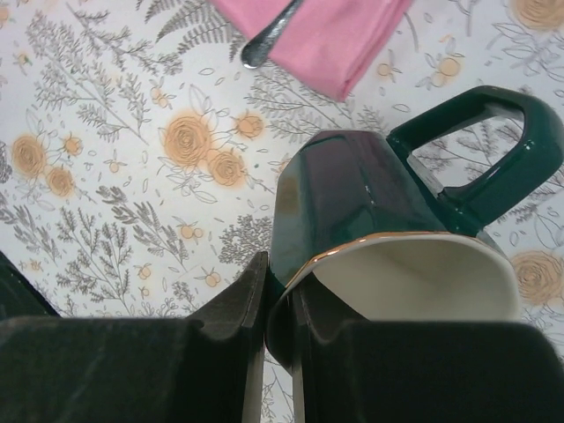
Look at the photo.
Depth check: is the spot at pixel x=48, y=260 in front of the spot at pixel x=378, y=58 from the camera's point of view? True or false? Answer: False.
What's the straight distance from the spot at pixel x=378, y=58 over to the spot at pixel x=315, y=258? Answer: Roughly 19.7 centimeters.
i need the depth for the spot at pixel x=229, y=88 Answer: Roughly 27.0 centimeters.
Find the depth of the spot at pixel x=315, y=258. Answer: Roughly 9.7 centimeters.
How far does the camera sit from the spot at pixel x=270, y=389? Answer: Roughly 30.9 centimeters.
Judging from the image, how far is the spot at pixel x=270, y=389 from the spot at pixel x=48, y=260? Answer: Roughly 25.5 centimeters.
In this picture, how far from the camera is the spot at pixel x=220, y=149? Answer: Roughly 28.1 centimeters.
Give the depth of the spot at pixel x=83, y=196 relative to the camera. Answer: Roughly 32.2 centimeters.
